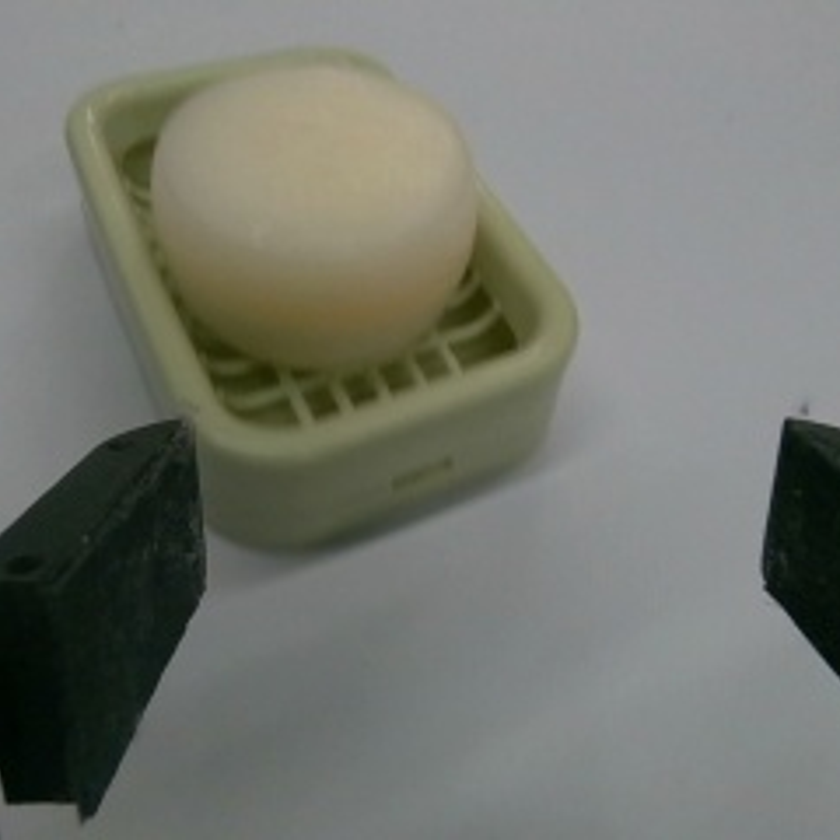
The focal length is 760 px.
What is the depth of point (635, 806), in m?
0.13
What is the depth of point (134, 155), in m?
0.19
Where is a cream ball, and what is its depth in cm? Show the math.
Pixel: (313, 169)
Edge pixels: (152, 217), (474, 217)
Apparent size = 474 - 152 = 322 px
Real size: about 6.3 cm
Depth = focal length * real size / apparent size = 760 * 6.3 / 322 = 14.9 cm
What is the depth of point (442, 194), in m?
0.15
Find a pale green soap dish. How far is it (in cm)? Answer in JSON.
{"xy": [327, 449], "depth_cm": 13.4}
